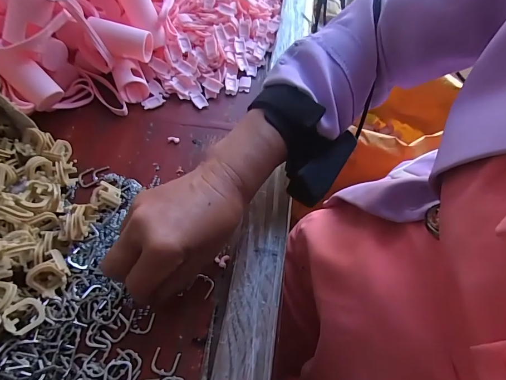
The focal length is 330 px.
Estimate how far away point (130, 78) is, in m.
0.345
